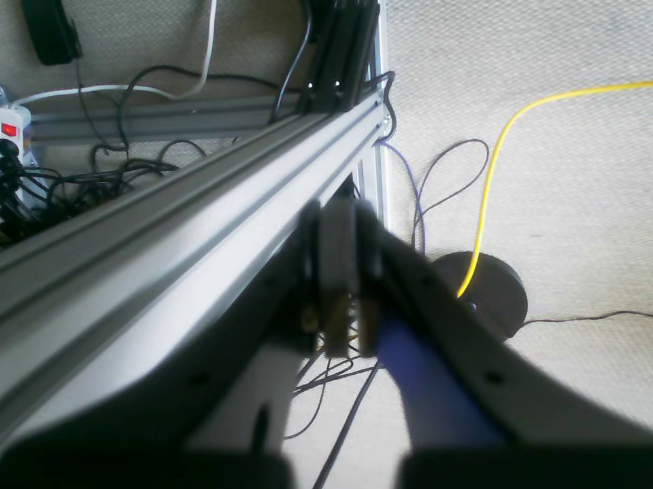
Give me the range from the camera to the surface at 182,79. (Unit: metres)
Approximately 0.702 metres.

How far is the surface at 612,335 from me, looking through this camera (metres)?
0.706 metres or so.

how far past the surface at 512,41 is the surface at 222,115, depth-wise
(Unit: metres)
It's 0.188 metres deeper.

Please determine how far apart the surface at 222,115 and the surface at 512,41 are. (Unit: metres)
Looks like 0.499 metres.

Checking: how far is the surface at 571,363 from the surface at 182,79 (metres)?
Roughly 0.973 metres in a straight line.

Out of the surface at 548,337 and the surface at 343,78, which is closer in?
I'd say the surface at 343,78.

